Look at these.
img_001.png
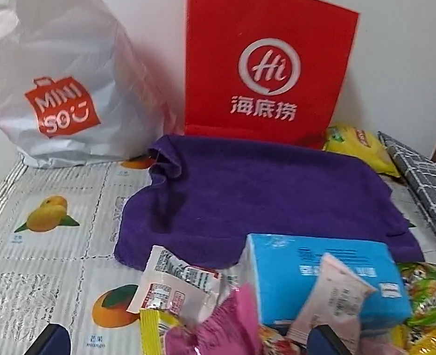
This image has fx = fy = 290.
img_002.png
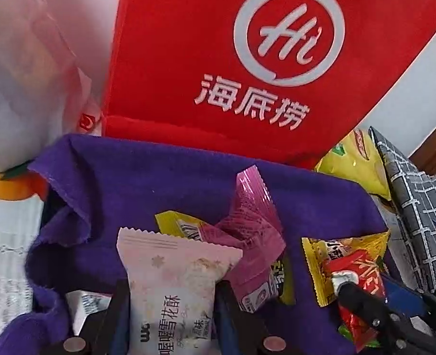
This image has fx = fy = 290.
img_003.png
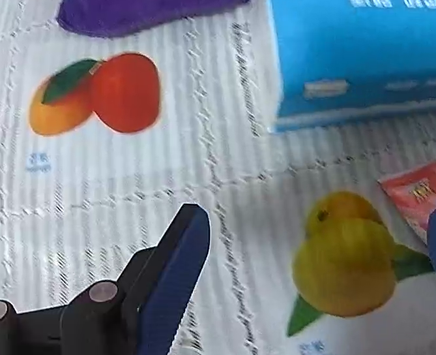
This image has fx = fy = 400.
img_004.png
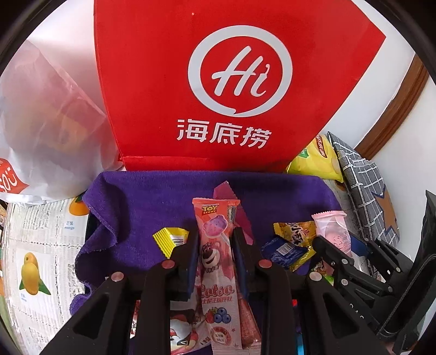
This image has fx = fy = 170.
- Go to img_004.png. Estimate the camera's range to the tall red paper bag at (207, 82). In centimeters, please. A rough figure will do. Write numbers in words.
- eleven centimetres
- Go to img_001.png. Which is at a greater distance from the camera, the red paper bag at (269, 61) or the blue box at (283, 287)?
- the red paper bag
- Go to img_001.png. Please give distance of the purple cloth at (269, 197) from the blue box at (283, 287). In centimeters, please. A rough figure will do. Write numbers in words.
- nineteen centimetres
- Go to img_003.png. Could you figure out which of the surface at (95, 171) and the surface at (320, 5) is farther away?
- the surface at (95, 171)
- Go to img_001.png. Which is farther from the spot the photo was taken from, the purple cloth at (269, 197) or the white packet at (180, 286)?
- the purple cloth
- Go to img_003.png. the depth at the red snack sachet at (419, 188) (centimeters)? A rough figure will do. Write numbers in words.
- nineteen centimetres
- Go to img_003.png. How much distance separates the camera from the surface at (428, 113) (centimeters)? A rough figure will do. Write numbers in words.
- twenty-one centimetres
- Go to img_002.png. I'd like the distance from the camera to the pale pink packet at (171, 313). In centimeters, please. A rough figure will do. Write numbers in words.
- ten centimetres
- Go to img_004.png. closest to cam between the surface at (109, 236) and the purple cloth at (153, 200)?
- the surface at (109, 236)
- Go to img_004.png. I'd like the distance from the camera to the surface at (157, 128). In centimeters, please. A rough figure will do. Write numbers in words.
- fourteen centimetres
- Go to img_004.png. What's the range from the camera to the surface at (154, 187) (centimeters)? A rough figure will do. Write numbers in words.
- nineteen centimetres
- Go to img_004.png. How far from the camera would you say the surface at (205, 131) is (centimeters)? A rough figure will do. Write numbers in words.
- sixteen centimetres
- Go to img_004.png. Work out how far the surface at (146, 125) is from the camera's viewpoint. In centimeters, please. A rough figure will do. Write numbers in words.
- fourteen centimetres
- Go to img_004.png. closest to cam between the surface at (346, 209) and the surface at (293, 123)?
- the surface at (293, 123)
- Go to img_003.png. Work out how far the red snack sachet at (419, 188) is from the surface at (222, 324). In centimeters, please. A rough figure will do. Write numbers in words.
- twelve centimetres
